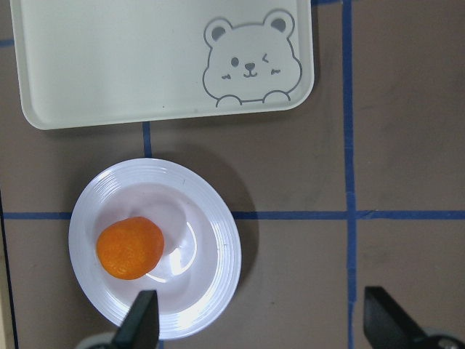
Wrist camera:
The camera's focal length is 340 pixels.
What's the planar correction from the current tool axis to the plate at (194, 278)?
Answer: 6.3 cm left, then 10.2 cm down.
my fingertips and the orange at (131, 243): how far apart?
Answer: 25.2 cm.
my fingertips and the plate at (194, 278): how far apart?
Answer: 28.4 cm.
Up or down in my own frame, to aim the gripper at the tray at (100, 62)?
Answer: Up.
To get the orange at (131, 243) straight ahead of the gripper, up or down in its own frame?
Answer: Down.
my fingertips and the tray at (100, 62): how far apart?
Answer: 38.1 cm.
